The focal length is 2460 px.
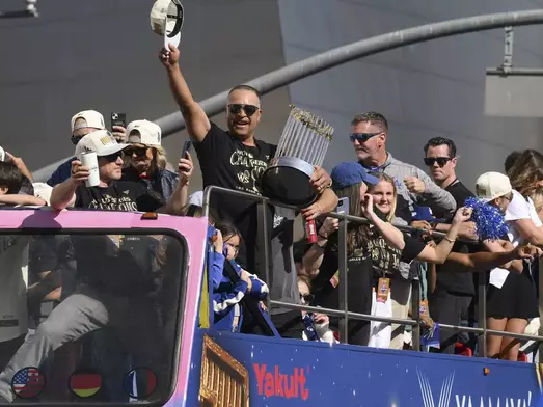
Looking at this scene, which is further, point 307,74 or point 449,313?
point 307,74

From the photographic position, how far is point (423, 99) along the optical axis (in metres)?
52.6

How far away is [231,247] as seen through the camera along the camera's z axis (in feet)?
43.0

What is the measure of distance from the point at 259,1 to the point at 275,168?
34.1m

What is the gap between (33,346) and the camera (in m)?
11.9

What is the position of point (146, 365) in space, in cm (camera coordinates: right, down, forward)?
(-59, 77, 1175)

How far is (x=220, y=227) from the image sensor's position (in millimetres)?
13246

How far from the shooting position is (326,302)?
1484cm

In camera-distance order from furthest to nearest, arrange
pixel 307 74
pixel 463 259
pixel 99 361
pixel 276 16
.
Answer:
1. pixel 276 16
2. pixel 307 74
3. pixel 463 259
4. pixel 99 361

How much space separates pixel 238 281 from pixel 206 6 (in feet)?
117

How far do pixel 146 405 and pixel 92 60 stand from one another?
126ft

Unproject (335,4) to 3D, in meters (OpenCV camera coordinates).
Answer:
(1.28, -3.96, 49.10)

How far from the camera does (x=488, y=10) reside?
181 ft

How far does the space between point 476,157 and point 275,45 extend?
922cm

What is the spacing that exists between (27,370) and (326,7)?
122 ft

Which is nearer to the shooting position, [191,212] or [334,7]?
[191,212]

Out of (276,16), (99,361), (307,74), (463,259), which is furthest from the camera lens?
(276,16)

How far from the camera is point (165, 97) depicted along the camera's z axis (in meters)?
47.8

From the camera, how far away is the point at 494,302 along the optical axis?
1743 cm

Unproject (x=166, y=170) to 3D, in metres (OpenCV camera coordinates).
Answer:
(-0.64, -0.20, 14.98)

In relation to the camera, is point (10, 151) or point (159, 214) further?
point (10, 151)

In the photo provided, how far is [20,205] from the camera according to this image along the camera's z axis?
1340 centimetres

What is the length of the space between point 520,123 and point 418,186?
4191cm
